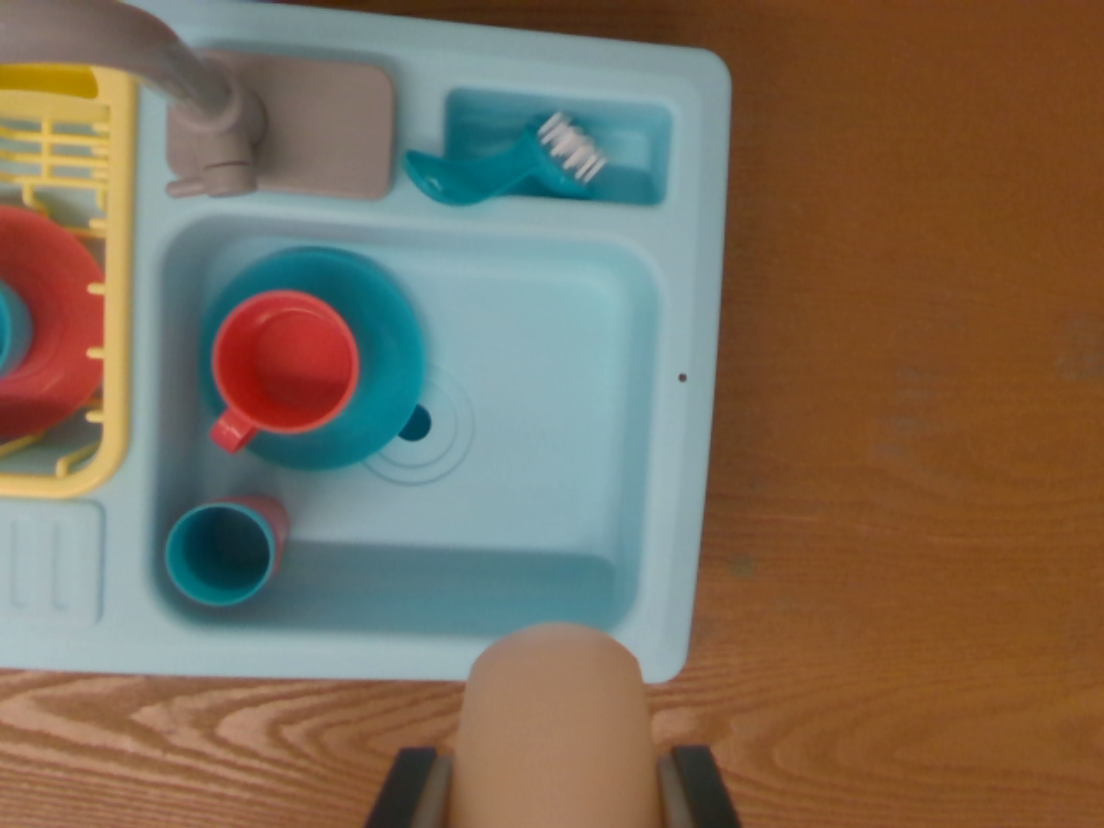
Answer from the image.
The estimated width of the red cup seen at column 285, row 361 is 6 cm.
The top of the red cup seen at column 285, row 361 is 8 cm above the table.
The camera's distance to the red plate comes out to 45 cm.
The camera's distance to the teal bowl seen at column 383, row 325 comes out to 47 cm.
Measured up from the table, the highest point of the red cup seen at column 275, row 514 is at 8 cm.
